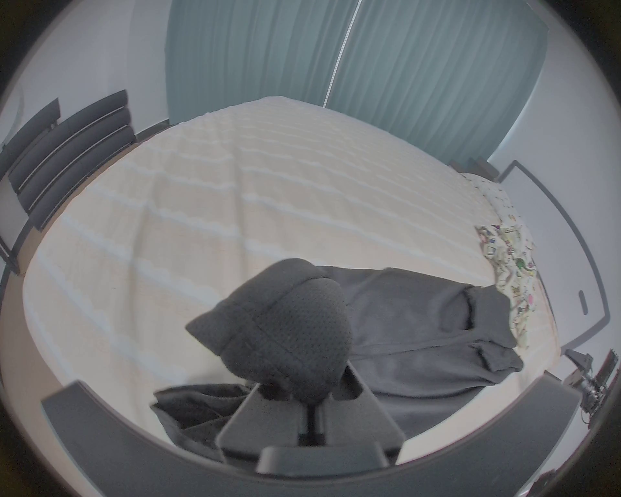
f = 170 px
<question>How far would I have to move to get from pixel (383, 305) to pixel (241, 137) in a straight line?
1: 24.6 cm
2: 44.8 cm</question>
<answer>2</answer>
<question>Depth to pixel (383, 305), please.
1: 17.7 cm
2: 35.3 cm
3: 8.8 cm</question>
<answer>1</answer>
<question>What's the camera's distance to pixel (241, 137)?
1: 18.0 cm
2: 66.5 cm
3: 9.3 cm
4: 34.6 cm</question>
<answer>4</answer>
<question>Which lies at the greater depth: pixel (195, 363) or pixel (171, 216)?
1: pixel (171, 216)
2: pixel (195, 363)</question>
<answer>1</answer>
